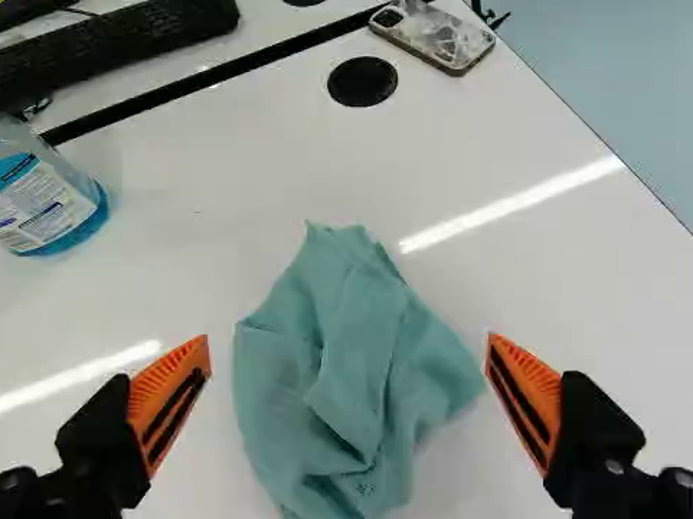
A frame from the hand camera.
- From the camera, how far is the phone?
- approximately 0.445 metres
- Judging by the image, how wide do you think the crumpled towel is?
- approximately 0.183 metres
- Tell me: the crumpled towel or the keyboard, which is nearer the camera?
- the crumpled towel
